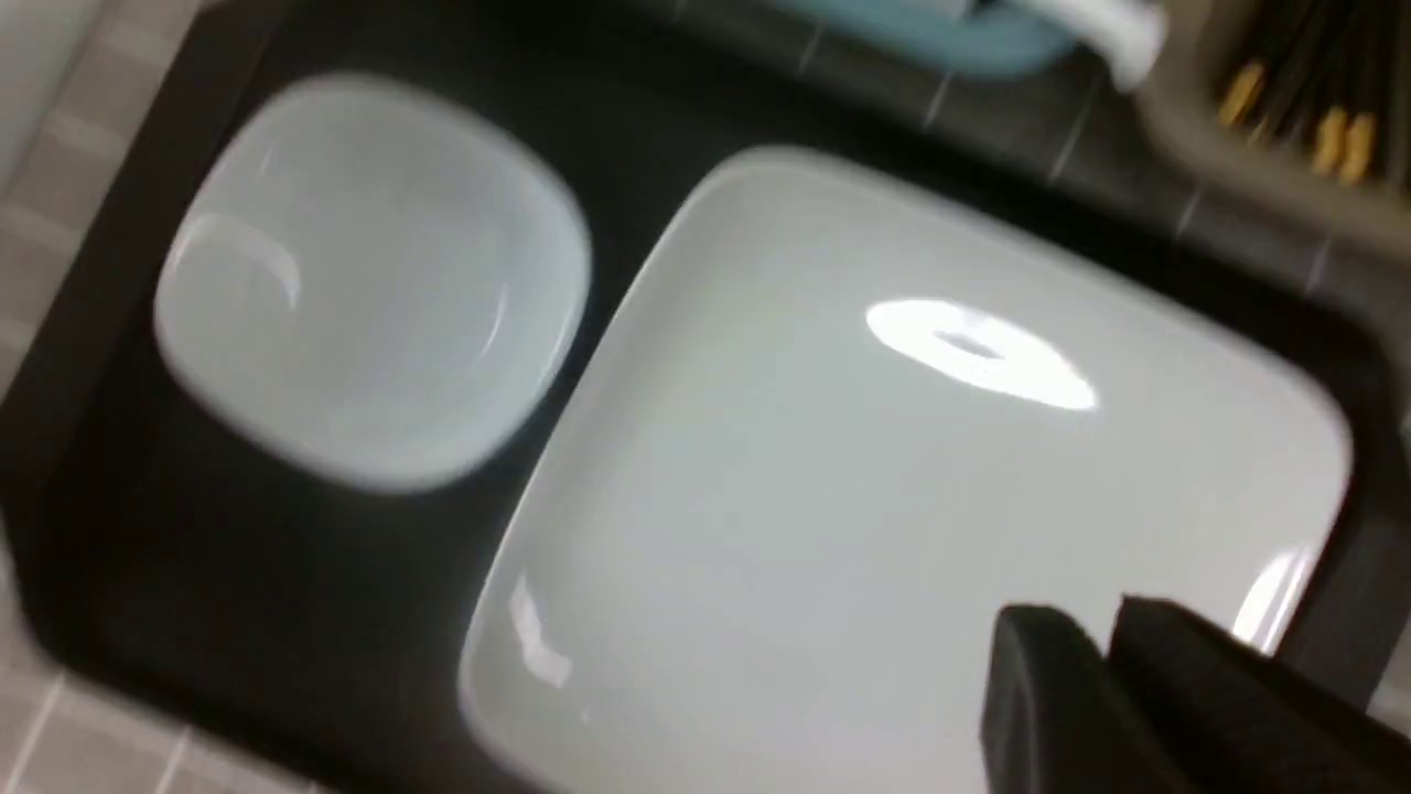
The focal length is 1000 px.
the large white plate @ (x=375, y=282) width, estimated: 12.6 cm
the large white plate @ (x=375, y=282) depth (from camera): 33.9 cm
